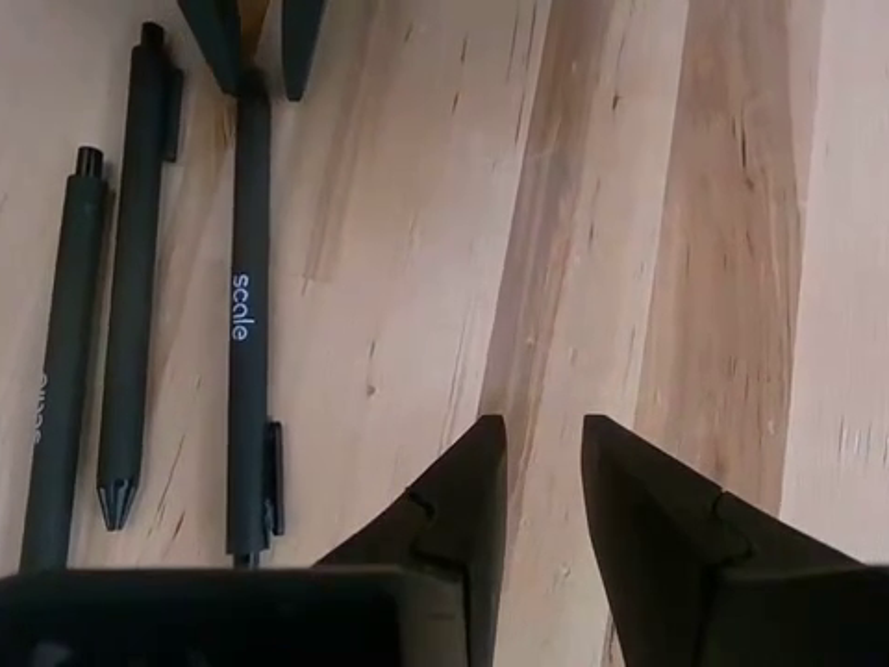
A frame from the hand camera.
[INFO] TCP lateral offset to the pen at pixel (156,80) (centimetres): left by 11.2
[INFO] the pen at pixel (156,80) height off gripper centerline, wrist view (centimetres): up by 6.5
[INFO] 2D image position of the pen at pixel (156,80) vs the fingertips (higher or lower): higher
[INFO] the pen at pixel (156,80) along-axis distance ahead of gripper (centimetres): 9.8
